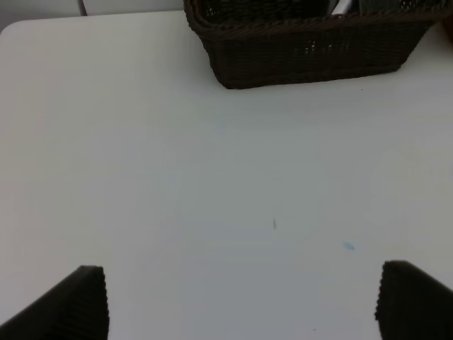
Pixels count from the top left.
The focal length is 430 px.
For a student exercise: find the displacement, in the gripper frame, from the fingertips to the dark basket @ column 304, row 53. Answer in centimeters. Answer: right by 8.4, up by 0.8, forward by 40.5
